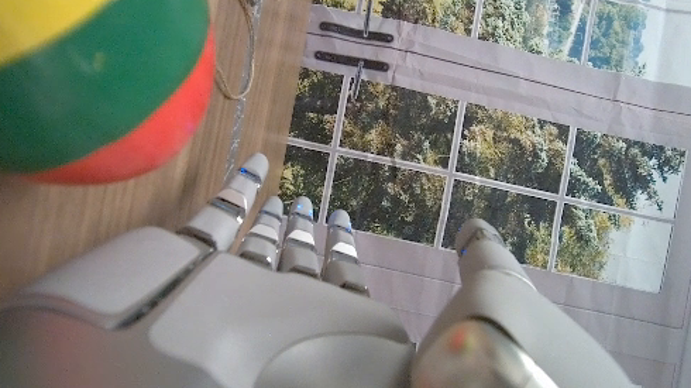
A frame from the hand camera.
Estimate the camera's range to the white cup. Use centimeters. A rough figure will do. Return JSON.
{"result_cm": null}
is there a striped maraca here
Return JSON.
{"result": true}
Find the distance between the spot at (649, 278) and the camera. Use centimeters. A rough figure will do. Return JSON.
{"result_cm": 54}
